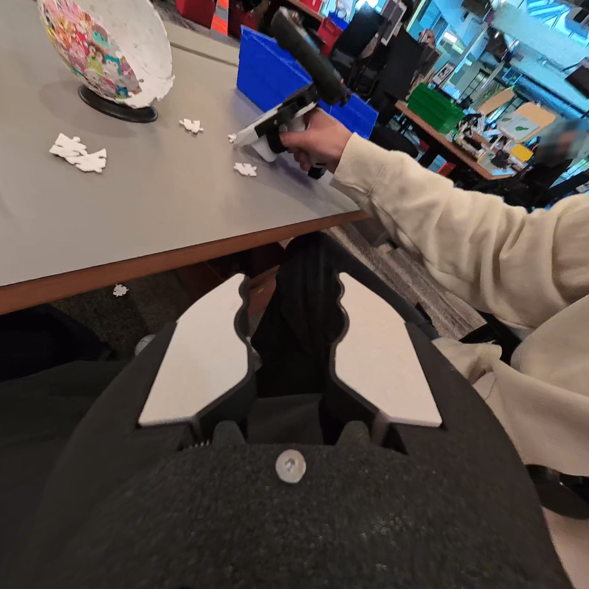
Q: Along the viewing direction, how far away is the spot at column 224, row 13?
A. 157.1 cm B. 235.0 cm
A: A
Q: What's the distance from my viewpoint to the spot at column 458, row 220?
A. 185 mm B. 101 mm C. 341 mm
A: C
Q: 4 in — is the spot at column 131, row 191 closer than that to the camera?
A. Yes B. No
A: B
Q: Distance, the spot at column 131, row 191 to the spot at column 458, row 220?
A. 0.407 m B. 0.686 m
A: A
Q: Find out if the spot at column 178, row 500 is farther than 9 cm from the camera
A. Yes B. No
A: B
